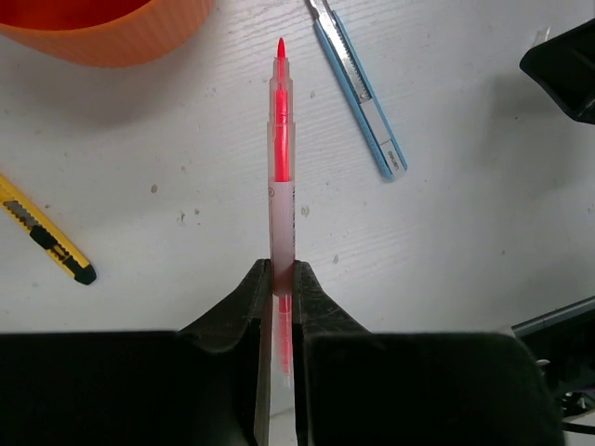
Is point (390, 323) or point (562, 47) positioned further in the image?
point (390, 323)

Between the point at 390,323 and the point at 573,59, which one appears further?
the point at 390,323

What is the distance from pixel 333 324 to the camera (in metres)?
0.081

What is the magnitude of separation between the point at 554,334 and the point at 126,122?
1.321ft

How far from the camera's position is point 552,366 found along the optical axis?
0.342 meters

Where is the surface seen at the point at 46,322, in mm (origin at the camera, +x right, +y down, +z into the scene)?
(-182, 68, 258)

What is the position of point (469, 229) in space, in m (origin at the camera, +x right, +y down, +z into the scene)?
(0.141, 0.001, 0.301)

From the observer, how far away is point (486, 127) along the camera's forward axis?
285 mm

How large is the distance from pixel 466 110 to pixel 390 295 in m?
0.158

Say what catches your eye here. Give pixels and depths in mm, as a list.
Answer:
- red pen (281, 167): 131 mm
- orange tub (94, 32): 149 mm
- grey-blue pen (358, 93): 257 mm

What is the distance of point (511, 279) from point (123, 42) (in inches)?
13.24

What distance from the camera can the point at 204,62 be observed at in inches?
9.48

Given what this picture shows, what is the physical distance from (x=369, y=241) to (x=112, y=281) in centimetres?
19.4

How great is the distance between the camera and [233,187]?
26.1 centimetres

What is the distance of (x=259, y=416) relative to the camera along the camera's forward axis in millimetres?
80

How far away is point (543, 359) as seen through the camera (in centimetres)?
34.0

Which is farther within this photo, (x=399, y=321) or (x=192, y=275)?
(x=399, y=321)

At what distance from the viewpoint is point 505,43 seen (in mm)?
273
